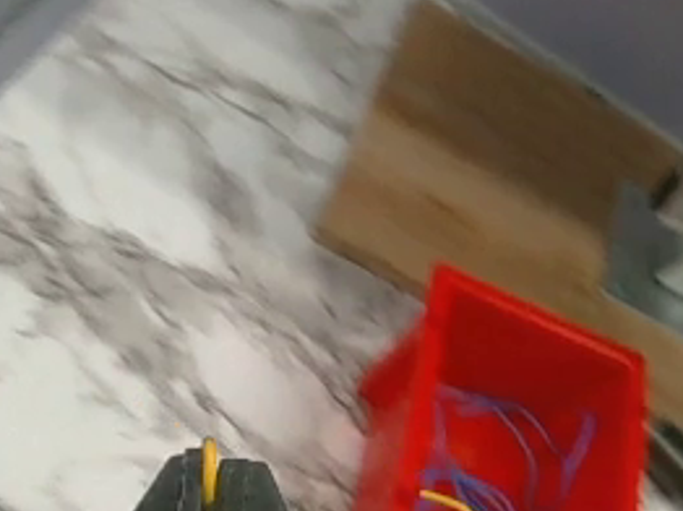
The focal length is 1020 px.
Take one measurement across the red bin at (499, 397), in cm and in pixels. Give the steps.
Actual span ≈ 12.5 cm
Opposite edges: (365, 449), (638, 508)
Span in pixels = √((638 − 365)² + (508 − 449)²) = 279 px
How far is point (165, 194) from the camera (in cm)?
54.0
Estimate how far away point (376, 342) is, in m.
0.546
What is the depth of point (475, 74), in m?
0.655
